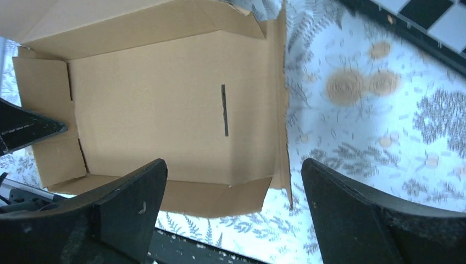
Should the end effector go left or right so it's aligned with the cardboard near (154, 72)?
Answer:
left
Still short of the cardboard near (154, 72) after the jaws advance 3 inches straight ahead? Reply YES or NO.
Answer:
YES
